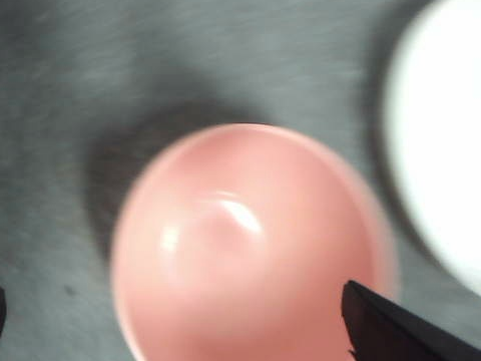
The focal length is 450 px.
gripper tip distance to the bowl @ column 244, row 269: 0.122 metres
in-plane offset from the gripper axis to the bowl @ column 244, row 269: 0.035 metres right, then 0.053 metres down
